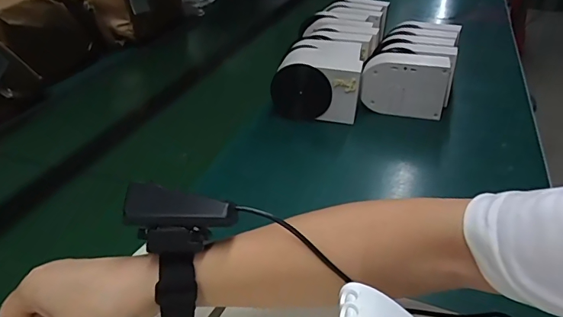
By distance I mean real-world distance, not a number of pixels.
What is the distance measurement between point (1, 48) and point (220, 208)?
66.9 cm

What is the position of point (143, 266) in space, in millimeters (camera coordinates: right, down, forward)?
(-89, 70, 284)

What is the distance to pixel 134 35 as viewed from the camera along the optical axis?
1030 mm

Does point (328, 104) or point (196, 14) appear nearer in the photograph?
point (328, 104)

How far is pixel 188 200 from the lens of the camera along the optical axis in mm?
282

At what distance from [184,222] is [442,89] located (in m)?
0.53

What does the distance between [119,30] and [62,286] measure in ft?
2.82

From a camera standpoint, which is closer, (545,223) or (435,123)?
(545,223)

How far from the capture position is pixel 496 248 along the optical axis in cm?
26.2

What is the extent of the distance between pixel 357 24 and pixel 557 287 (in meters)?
0.68

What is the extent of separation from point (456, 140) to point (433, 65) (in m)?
0.12

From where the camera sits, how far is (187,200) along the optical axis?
0.28 metres

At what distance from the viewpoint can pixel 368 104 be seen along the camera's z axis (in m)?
0.73

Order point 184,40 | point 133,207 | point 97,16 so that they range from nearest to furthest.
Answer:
point 133,207, point 97,16, point 184,40

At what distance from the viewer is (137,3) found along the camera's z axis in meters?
1.02

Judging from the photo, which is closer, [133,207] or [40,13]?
[133,207]

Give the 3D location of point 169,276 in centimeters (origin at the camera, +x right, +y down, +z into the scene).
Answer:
(-7.0, 7.4, 27.7)

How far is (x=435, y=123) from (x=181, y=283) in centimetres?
55.0

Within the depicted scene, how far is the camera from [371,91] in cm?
71.6

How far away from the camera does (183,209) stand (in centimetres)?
27.9

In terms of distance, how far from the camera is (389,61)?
0.68 meters

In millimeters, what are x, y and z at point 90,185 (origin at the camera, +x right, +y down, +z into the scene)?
(-268, 38, 617)

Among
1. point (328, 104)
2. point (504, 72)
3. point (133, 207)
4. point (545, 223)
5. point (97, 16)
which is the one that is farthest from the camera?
point (97, 16)
